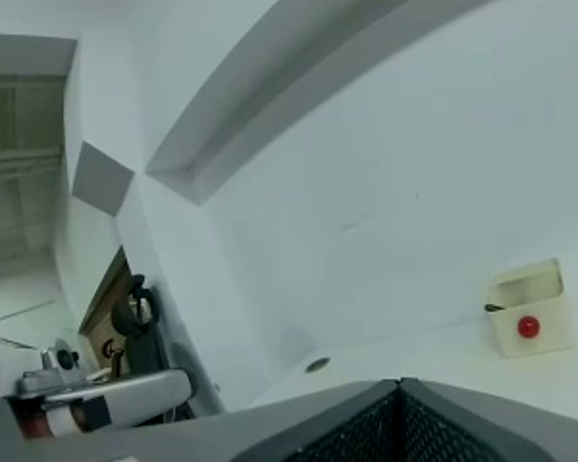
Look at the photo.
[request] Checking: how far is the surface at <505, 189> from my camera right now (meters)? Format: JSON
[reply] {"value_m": 0.394}
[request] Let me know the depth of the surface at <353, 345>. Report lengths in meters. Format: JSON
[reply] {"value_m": 0.698}
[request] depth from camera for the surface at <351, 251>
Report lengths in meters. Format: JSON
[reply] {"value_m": 0.655}
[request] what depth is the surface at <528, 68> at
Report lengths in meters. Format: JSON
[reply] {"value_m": 0.329}
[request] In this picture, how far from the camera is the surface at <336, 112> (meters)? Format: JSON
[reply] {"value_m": 0.618}
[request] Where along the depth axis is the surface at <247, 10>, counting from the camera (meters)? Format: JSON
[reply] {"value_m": 0.545}
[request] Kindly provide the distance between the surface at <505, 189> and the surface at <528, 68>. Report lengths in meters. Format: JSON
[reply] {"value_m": 0.216}
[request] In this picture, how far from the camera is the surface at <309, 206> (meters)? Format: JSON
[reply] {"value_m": 0.720}
